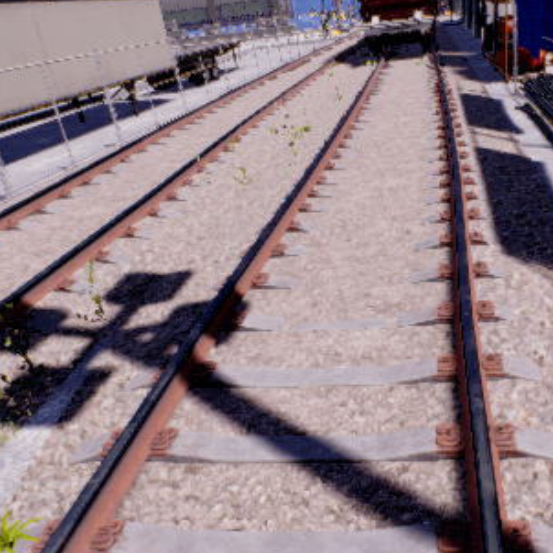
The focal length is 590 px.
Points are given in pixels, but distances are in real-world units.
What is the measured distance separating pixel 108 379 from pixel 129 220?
11.7ft

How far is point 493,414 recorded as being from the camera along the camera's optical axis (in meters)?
3.49

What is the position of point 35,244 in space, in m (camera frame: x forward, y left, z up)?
(8.10, 3.01, 0.42)

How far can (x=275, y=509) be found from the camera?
3.25m

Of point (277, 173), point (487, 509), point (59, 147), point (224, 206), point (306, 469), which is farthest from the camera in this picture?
point (59, 147)

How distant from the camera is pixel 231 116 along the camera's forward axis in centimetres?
1586

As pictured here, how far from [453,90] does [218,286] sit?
1104cm

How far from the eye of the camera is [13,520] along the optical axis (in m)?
3.67

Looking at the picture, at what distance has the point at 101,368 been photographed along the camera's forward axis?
510 cm

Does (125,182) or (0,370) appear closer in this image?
(0,370)

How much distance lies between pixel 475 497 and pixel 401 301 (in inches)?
91.0

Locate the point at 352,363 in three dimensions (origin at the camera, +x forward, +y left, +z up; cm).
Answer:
(432, -59, -64)

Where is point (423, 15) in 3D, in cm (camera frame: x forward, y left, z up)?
(2309, -608, 1063)

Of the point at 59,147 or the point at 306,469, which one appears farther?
the point at 59,147

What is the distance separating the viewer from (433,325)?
4.53 meters

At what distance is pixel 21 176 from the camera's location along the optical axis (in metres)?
14.9

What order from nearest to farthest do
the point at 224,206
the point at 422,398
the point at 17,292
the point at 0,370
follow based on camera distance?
1. the point at 422,398
2. the point at 0,370
3. the point at 17,292
4. the point at 224,206

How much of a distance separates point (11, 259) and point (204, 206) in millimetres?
2530

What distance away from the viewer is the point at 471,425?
123 inches

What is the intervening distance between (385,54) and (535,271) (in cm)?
2226

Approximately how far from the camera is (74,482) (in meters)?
3.79

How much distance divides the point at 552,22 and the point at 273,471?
9405 millimetres

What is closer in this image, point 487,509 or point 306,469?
point 487,509
